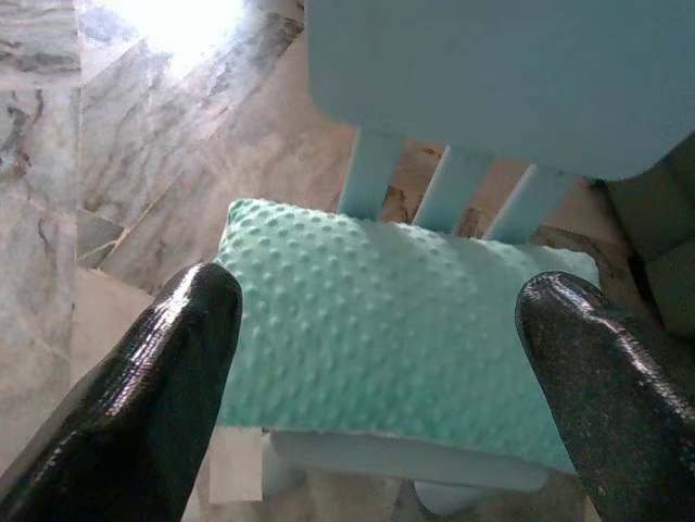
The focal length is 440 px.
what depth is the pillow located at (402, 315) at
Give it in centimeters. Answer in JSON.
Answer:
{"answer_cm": 40.1}
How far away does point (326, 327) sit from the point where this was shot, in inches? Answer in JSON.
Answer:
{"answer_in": 15.2}
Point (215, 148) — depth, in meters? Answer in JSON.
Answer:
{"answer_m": 0.943}
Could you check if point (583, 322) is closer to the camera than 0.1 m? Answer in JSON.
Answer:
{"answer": true}
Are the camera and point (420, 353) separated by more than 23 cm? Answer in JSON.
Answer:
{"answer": true}
